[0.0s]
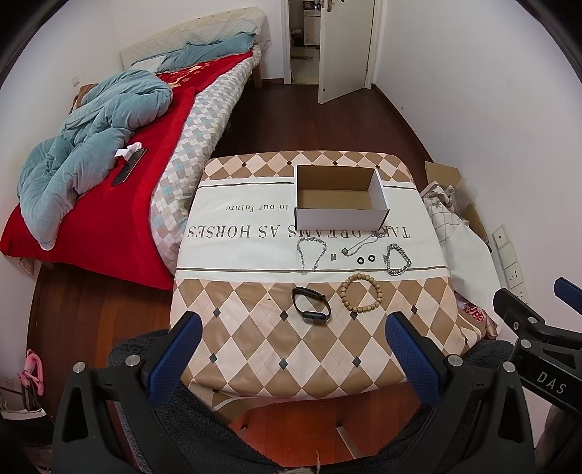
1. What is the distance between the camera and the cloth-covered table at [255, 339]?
349 millimetres
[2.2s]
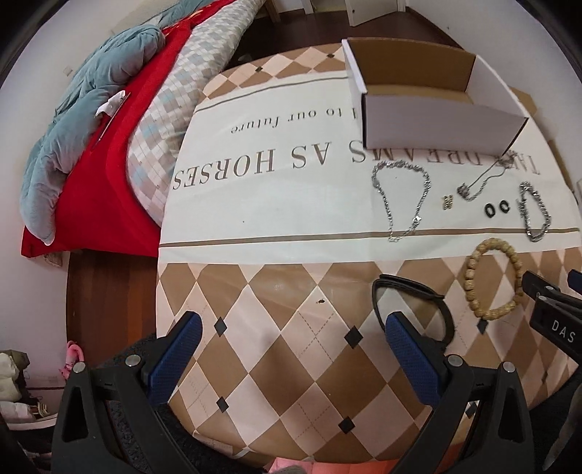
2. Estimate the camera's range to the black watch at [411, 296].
158 millimetres
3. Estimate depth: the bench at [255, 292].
192 millimetres
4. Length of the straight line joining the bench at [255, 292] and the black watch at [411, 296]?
133 millimetres
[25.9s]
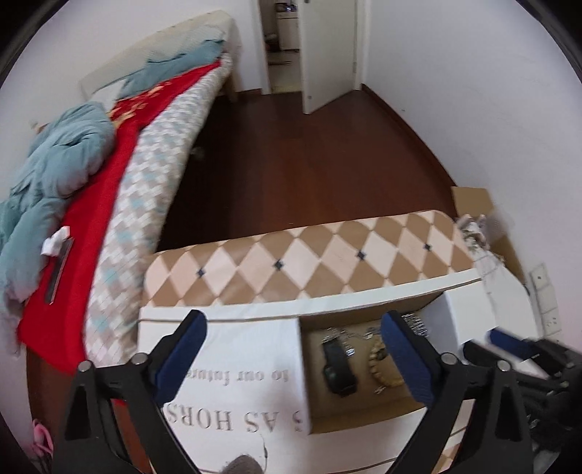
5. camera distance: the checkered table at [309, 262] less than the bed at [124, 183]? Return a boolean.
True
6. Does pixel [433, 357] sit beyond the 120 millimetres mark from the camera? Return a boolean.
False
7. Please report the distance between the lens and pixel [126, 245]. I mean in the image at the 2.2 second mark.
492 millimetres
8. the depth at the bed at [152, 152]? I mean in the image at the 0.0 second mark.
538 millimetres
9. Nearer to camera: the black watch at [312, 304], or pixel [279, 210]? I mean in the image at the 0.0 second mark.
The black watch at [312, 304]
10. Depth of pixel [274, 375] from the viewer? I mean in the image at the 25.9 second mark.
242 millimetres
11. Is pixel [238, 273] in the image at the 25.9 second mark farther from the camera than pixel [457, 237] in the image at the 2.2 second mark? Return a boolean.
True
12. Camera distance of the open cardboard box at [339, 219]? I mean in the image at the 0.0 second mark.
416 millimetres
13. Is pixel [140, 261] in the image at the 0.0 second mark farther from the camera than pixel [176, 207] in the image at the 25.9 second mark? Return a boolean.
False
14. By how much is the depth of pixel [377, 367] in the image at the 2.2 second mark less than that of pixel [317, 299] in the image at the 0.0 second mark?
232 millimetres
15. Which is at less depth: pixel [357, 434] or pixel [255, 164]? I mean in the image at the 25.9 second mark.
Pixel [357, 434]
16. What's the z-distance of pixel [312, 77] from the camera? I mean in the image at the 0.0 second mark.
2050 millimetres
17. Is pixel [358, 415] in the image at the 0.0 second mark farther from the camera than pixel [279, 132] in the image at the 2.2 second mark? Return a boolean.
True
